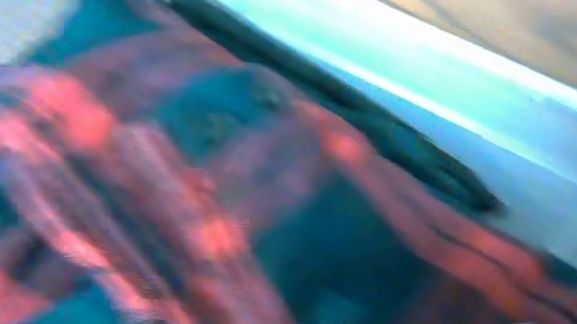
From where this photo was taken, how far away is the spot at <244, 67>? Roughly is fine.
7 inches
Check whether the distance from the camera to the spot at <26, 83> exceeds 3 inches. Return a boolean.
true
what depth is the spot at <571, 84> at
Roughly is fine.
12 inches
Quick one: depth of the spot at <548, 300>? Roughly is fine.
6 inches
